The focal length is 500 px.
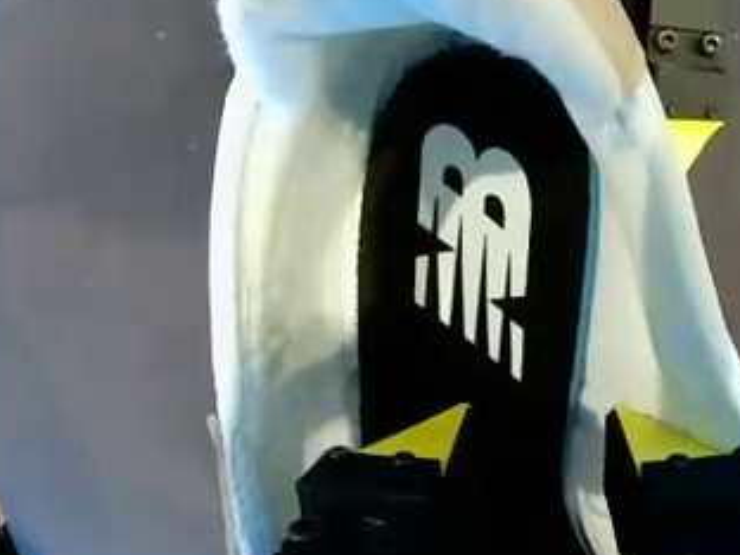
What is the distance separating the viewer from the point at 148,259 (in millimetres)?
200

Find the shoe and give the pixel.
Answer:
[285, 285]

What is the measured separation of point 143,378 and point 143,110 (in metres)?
0.113

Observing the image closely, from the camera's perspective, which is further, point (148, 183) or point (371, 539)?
point (148, 183)

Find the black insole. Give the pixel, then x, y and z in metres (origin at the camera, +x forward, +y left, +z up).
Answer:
[473, 235], at (0.112, -0.024, 0.010)

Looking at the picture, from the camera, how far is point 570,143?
3.72 inches

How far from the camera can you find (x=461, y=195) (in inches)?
4.42

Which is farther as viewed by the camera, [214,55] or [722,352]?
[214,55]

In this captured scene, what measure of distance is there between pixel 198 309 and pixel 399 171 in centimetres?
11.4

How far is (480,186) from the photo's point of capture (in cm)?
10.9

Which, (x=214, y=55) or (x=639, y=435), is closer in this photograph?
(x=639, y=435)

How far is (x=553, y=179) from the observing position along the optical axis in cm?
9.9

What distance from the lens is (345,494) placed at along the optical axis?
84 millimetres

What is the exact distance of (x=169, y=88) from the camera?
185mm

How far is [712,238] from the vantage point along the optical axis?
131mm

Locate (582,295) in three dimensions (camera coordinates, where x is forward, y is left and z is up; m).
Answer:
(0.098, -0.044, -0.004)

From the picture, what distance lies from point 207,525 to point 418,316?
178mm

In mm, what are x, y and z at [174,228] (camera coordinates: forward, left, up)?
(192, 81, 17)

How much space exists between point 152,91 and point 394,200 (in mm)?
134
